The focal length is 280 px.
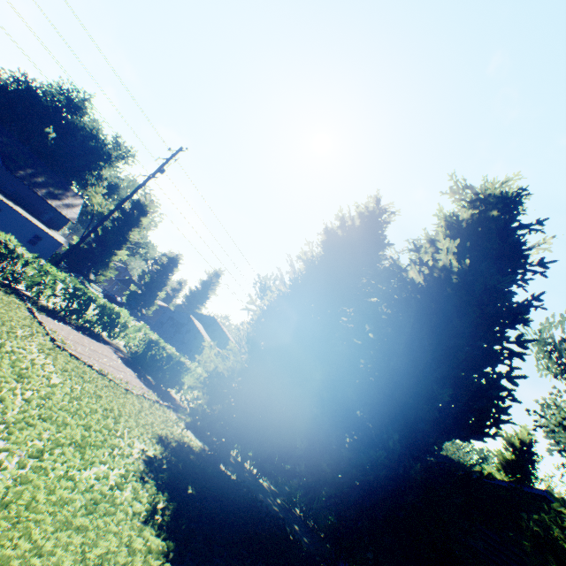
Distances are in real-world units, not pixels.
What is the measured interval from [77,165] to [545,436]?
230 feet

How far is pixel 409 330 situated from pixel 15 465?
7782mm

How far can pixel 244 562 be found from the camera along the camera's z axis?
5.14 metres

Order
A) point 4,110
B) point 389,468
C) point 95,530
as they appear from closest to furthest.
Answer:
1. point 95,530
2. point 389,468
3. point 4,110

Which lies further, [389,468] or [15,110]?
[15,110]

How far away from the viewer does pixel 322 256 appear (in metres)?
10.9

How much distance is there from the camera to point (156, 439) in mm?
7895

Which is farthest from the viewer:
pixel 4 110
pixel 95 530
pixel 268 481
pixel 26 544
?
pixel 4 110

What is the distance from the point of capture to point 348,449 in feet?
24.6

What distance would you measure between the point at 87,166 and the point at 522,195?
6266cm

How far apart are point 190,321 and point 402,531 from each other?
5479 centimetres

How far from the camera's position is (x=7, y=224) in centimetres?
3469

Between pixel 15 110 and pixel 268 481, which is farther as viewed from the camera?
pixel 15 110

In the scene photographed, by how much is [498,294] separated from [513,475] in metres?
49.9

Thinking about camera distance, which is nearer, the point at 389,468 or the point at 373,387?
the point at 389,468

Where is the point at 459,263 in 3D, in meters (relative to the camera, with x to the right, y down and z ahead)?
(6.02, -0.65, 9.66)

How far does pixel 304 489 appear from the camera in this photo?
6480 mm

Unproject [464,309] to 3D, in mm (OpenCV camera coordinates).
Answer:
(5383, 773, 8383)

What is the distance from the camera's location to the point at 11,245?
12266mm

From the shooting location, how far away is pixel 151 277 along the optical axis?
57.6 m

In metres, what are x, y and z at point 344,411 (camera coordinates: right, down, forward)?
(1.66, 3.48, 7.65)

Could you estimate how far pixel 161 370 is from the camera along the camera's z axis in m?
14.6

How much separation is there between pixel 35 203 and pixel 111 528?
166 ft
